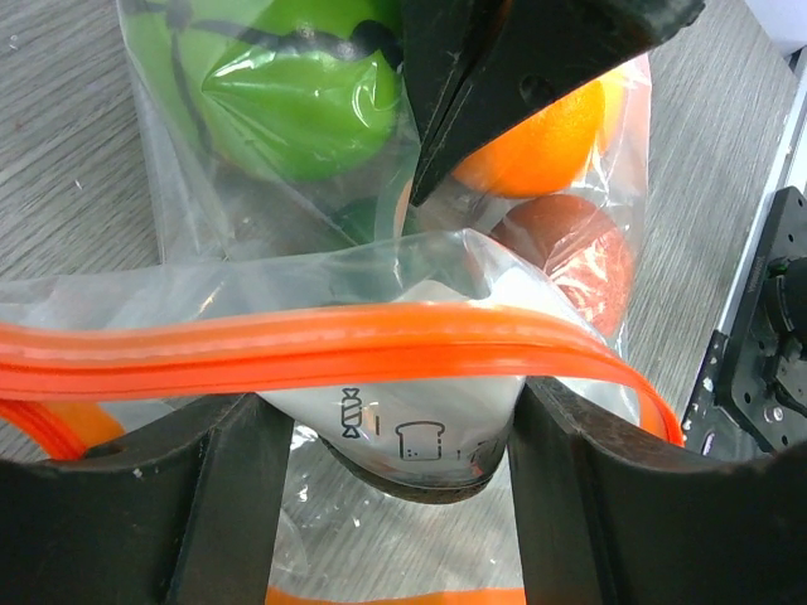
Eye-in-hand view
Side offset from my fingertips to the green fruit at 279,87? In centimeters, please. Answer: 3cm left.
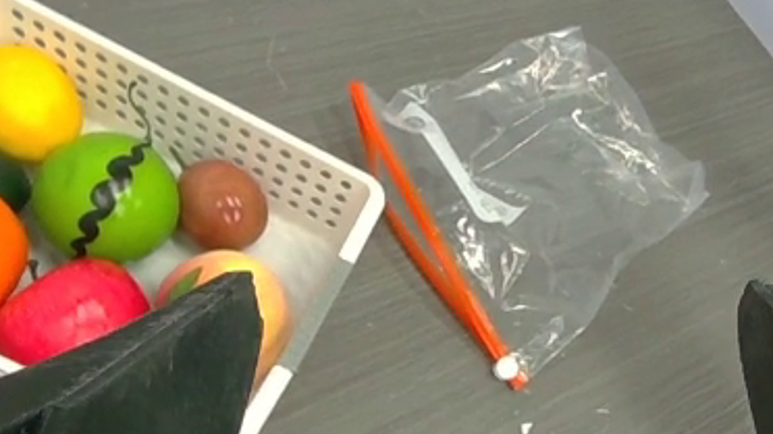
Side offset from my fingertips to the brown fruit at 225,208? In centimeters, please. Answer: 18cm left.
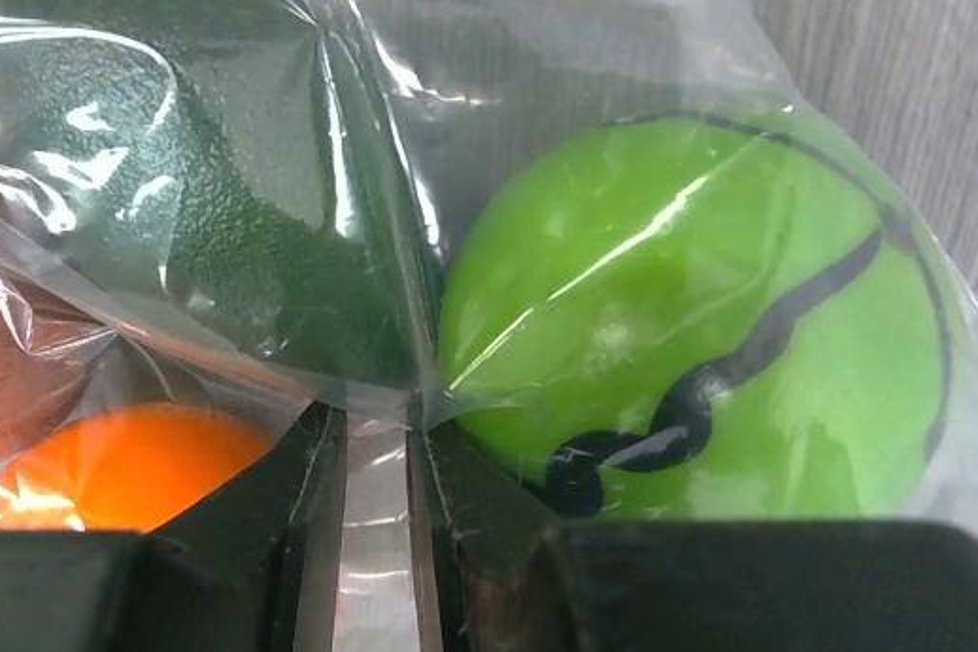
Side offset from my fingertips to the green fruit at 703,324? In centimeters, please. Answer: 5cm right.
